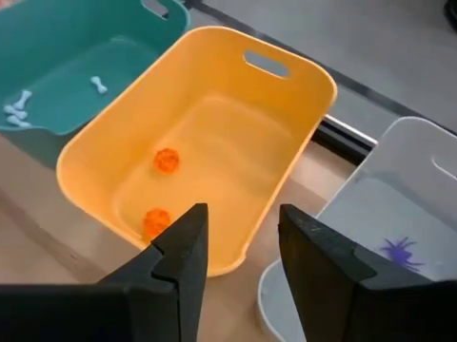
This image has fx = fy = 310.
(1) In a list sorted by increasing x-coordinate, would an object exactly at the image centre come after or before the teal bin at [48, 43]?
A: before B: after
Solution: B: after
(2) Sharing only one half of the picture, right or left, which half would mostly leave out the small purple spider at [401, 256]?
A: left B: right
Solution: A: left
